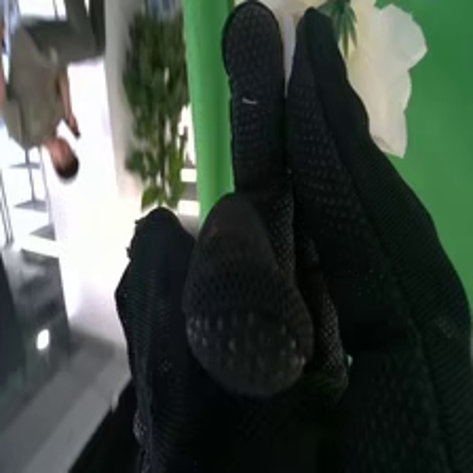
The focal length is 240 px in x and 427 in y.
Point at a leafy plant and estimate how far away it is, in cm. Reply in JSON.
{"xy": [155, 77], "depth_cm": 244.7}
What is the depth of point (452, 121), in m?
0.87
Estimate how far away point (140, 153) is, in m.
2.66
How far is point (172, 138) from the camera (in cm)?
274.4
